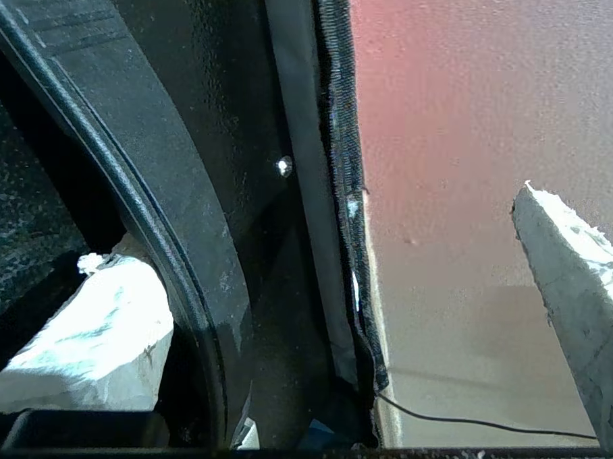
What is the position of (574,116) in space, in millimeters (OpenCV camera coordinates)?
(176, -75, 279)

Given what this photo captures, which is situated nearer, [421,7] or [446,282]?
[421,7]

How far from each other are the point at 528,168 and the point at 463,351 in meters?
0.24

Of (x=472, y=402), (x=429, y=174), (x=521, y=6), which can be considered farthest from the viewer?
(x=472, y=402)

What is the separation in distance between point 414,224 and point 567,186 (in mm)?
138

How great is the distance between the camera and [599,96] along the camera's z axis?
0.27 m

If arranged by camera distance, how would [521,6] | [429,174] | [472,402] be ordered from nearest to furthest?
[521,6], [429,174], [472,402]

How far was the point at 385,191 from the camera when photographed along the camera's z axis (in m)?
0.41

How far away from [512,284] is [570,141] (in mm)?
146

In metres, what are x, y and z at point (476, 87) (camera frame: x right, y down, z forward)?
(0.122, -0.102, 0.307)

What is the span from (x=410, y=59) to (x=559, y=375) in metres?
0.33

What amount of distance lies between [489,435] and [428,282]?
9.15 inches

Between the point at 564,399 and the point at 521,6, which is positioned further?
the point at 564,399

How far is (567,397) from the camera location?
1.380 ft

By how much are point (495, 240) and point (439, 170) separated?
7.8cm

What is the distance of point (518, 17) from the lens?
0.876 ft

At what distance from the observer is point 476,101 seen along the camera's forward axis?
0.31 metres

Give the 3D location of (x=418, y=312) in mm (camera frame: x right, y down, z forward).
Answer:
(124, 92, 479)

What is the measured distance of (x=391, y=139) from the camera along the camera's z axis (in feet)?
1.23

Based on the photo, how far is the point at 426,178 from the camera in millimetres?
375

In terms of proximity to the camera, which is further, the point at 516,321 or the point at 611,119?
the point at 516,321

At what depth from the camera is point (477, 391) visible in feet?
1.63

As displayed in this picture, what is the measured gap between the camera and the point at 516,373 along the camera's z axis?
0.45m
